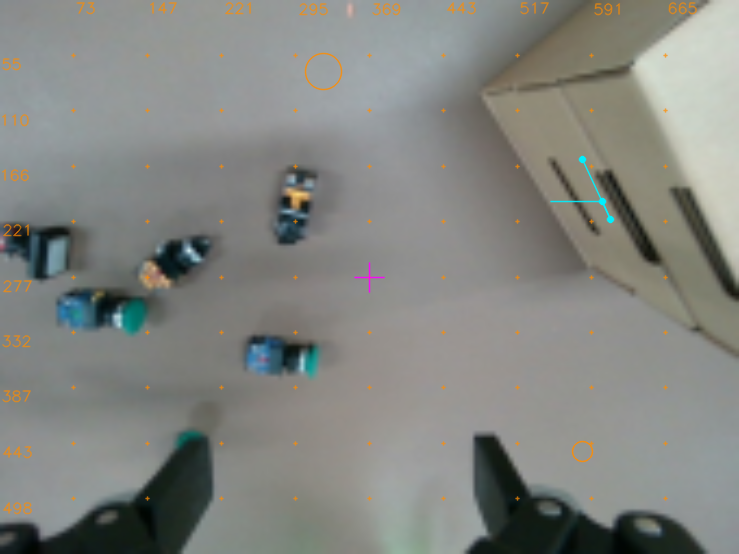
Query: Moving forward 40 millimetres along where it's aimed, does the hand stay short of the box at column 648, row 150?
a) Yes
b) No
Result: a) Yes
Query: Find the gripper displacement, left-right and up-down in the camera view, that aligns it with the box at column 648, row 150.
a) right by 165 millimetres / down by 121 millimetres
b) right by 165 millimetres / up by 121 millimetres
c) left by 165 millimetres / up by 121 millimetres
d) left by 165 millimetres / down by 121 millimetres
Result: b) right by 165 millimetres / up by 121 millimetres
